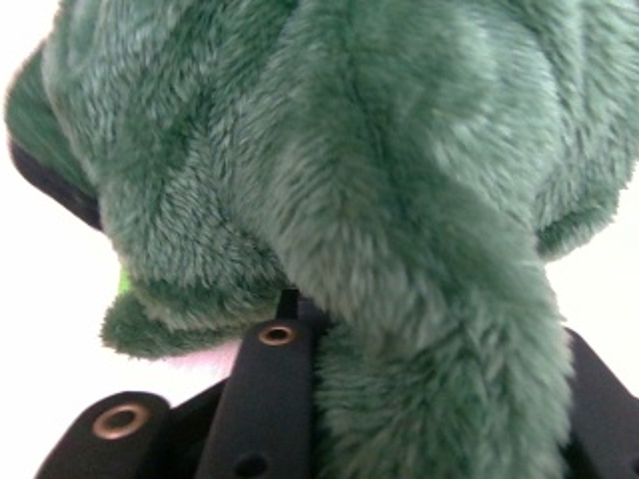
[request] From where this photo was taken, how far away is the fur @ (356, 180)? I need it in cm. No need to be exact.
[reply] about 7cm
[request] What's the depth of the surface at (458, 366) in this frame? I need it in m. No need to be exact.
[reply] about 0.06m
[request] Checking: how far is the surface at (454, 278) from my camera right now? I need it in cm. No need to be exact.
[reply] about 6cm
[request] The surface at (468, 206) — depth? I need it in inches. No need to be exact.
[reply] about 3in
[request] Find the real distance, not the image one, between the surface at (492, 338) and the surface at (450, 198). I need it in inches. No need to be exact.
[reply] about 1in
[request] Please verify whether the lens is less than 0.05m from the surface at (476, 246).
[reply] nope
